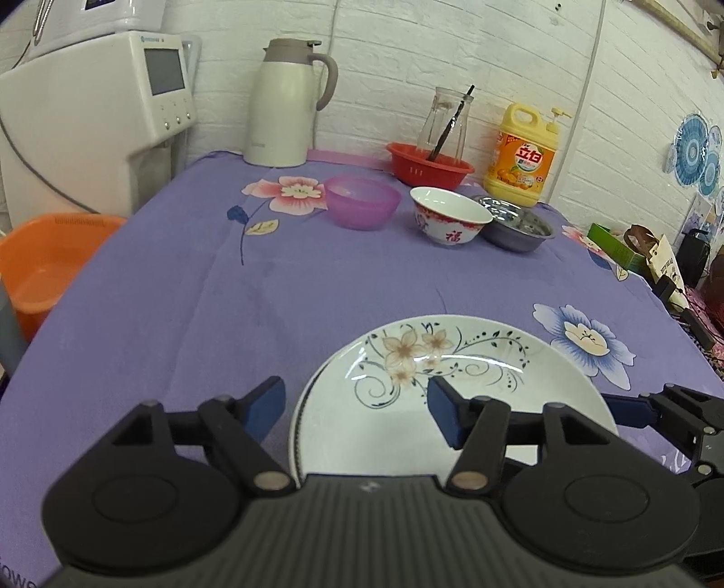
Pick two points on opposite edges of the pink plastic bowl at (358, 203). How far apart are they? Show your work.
Physical span ≈ 8.5 cm
Edges: (325, 198), (395, 209)
Span in pixels = sqrt((395 - 325)^2 + (209 - 198)^2) = 71 px
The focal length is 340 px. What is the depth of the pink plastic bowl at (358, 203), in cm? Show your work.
Distance = focal length * physical span / span in pixels = 340 * 8.5 / 71 = 40.7 cm
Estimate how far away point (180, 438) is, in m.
0.08
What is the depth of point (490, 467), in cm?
6.4
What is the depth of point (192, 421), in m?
0.09
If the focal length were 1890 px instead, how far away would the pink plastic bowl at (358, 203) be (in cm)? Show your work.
Distance = focal length * physical span / span in pixels = 1890 * 8.5 / 71 = 226.3 cm
